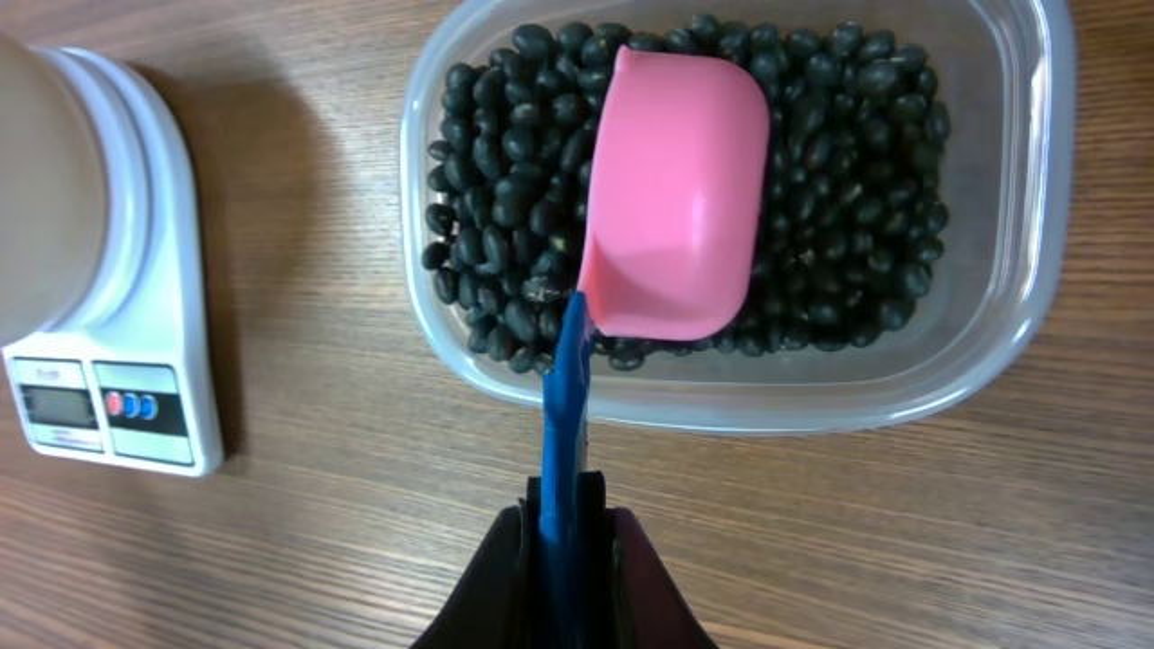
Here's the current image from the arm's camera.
Operator: Let's figure out how wide the pink scoop seen at <682, 134> is.
Robot: About 3.9 cm
Operator: Say which is nearer to the lens: the pink scoop seen at <682, 134> or the white scale seen at <110, 377>.
Robot: The pink scoop
Operator: How long is the pink scoop seen at <682, 134>?
Robot: About 6.6 cm
